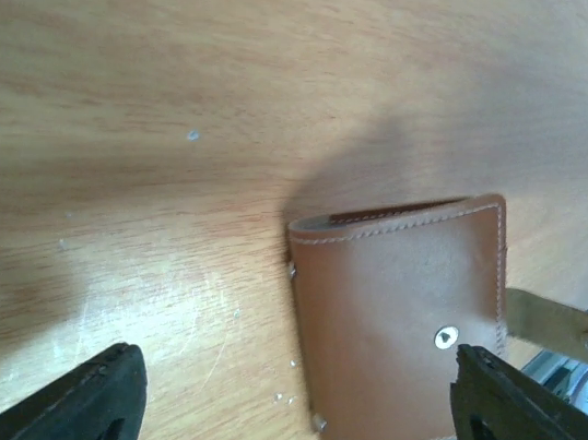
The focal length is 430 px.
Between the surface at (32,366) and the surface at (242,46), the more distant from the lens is the surface at (242,46).
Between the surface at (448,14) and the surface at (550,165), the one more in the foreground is the surface at (448,14).
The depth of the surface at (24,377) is 10 cm.
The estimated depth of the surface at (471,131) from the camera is 23 cm.
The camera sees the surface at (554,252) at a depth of 39 cm.
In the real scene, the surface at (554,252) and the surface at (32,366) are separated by 41 cm, point to point.
